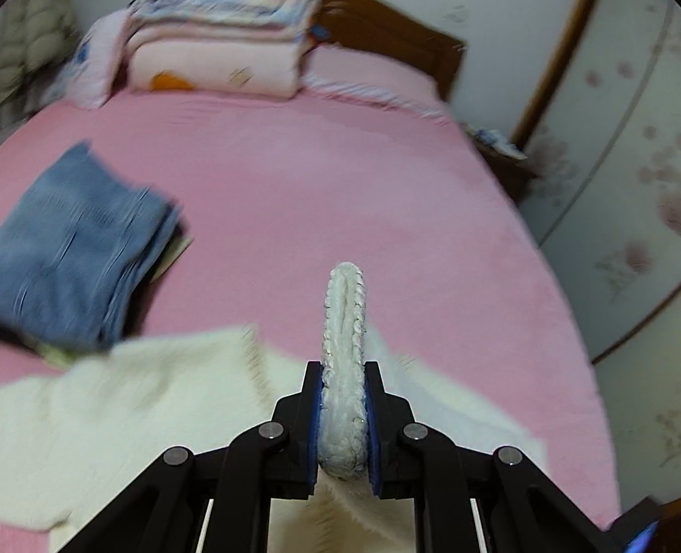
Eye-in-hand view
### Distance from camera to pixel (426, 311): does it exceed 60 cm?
Nope.

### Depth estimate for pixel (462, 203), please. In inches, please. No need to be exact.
28 in, roughly.

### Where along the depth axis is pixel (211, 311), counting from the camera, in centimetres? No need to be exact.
It's about 36 cm away.

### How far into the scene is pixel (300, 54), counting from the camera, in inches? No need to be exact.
Pixel (300, 54) sits about 35 in away.

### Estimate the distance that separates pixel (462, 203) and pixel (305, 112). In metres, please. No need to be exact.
Around 0.56 m, point to point.

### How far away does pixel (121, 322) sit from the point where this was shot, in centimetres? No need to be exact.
It's 27 cm away.

